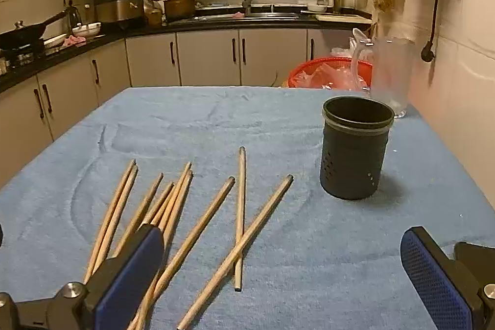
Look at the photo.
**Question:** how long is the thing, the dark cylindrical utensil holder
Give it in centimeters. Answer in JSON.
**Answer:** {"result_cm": 12.4}

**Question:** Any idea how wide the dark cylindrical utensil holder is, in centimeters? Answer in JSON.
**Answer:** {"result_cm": 6.9}

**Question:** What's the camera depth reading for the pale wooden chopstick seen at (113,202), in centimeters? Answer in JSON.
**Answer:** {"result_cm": 31.4}

